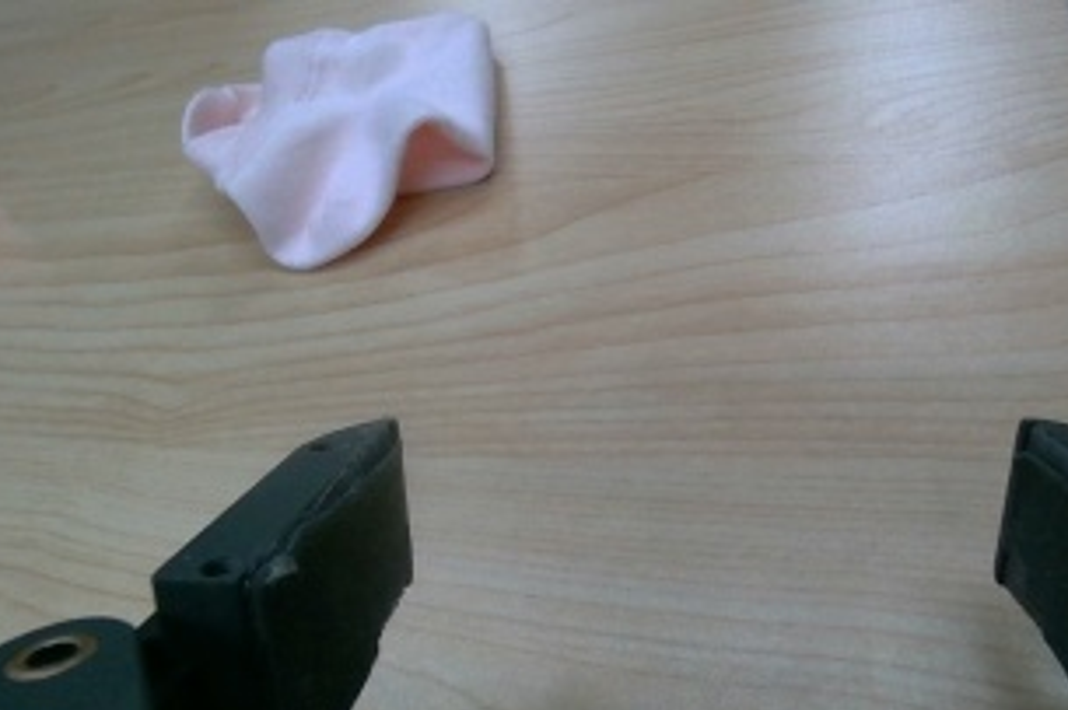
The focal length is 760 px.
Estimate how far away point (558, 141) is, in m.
0.211
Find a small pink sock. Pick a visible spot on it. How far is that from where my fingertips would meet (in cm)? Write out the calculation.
Where the fingertips would meet: at (703, 463), depth ~ 11.2 cm
Small pink sock: at (362, 124), depth ~ 20.9 cm
Forward = object depth - fingertip depth = 20.9 - 11.2 = 9.7 cm
Right of the fingertips ~ -8.6 cm
Down from the fingertips ~ -8.8 cm
Distance = sqrt(forward**2 + right**2 + down**2) = sqrt(9.7**2 + (-8.6)**2 + (-8.8)**2) = 15.7 cm
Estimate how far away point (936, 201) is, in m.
0.164
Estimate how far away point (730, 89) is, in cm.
20.9
